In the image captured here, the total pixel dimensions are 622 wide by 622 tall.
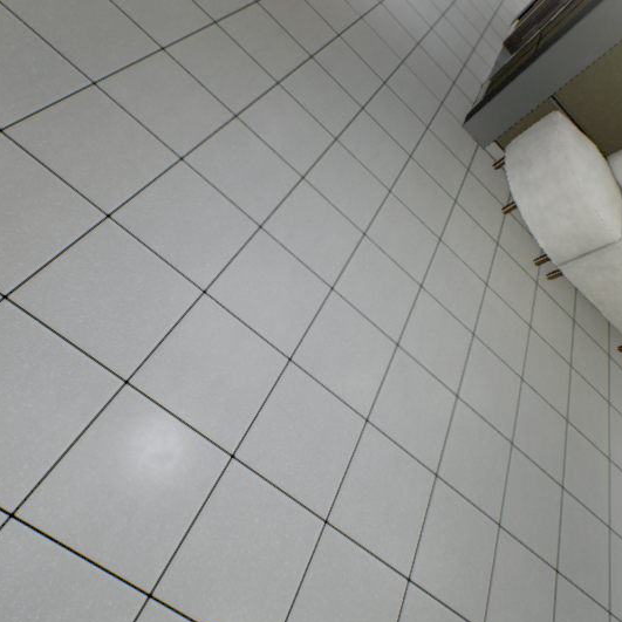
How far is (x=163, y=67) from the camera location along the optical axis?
6.49 feet

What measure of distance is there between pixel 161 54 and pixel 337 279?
1.53m

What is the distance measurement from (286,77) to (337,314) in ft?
5.38

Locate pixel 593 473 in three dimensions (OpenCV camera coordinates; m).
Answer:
(1.97, 1.14, 2.69)

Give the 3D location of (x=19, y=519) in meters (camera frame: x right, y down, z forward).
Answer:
(-0.88, 0.63, 1.08)

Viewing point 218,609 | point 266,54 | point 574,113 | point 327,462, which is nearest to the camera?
point 218,609

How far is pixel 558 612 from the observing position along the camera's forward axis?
81.6 inches

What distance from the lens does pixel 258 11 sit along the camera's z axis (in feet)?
8.43

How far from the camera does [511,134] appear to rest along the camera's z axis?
3.43 meters

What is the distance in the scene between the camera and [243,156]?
6.72 feet

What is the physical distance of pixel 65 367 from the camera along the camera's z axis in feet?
4.20

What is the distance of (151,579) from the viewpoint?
1200 millimetres

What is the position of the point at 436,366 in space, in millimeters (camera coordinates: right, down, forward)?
(739, 329, 2255)

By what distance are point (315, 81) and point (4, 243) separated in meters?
2.19

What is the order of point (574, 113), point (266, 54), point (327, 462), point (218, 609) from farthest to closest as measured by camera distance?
point (574, 113)
point (266, 54)
point (327, 462)
point (218, 609)

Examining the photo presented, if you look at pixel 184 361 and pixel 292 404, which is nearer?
pixel 184 361

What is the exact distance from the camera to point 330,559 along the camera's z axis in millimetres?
1532

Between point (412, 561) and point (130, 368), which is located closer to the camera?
point (130, 368)

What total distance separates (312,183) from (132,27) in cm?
123

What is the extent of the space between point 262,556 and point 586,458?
2495 millimetres

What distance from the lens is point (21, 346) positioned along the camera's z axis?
1.24 m

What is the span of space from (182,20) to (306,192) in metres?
1.22

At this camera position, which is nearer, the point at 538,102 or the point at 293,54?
the point at 293,54
